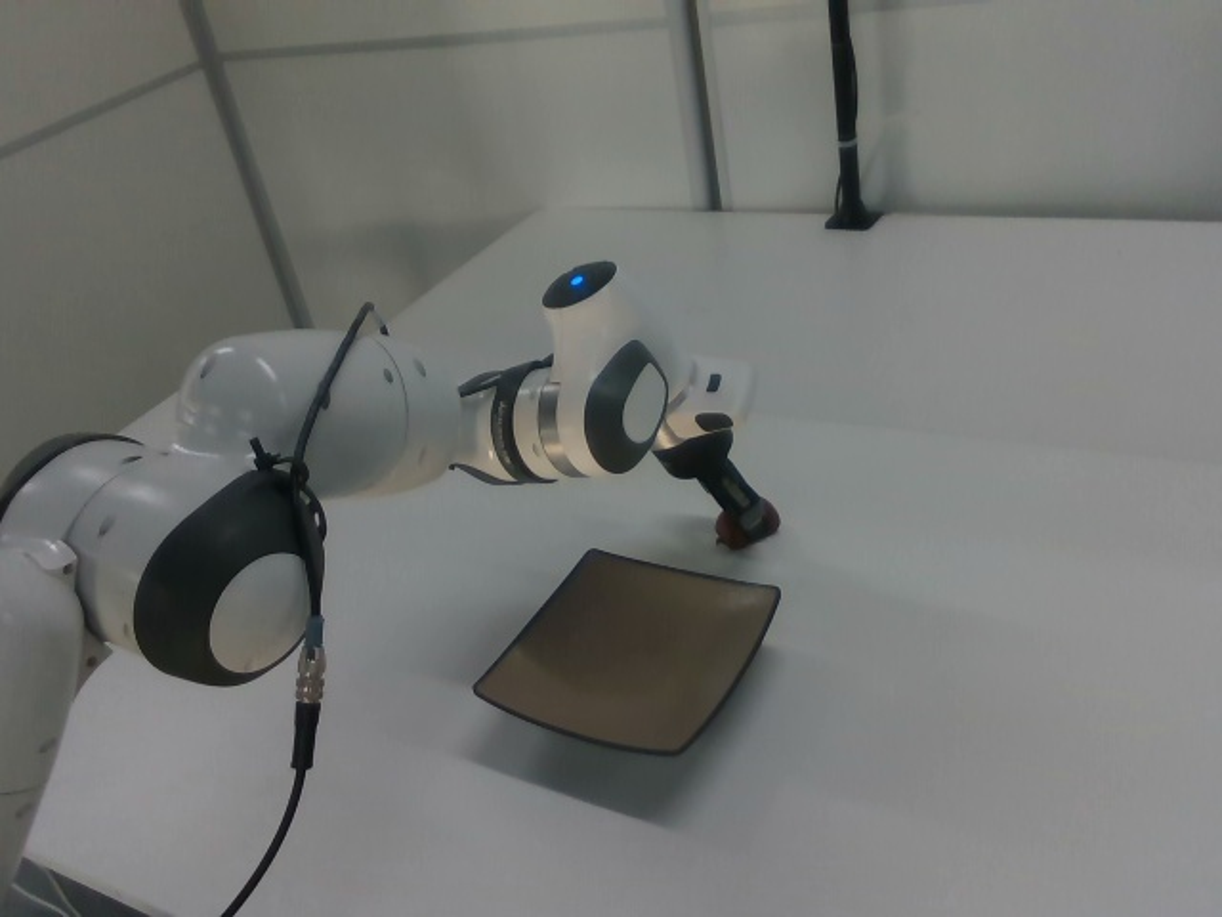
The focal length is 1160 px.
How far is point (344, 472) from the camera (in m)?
0.705
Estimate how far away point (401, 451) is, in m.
0.730
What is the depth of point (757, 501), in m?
1.082
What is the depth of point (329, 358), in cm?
69.4
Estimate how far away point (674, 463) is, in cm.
107.2
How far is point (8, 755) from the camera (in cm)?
57.0
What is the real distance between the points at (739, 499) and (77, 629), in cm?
62.6
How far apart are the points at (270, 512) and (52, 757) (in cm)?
16.8
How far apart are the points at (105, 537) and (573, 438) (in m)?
0.394
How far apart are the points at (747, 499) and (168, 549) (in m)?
0.604
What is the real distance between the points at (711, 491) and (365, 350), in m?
0.475
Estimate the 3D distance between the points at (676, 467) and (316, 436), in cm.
46.2
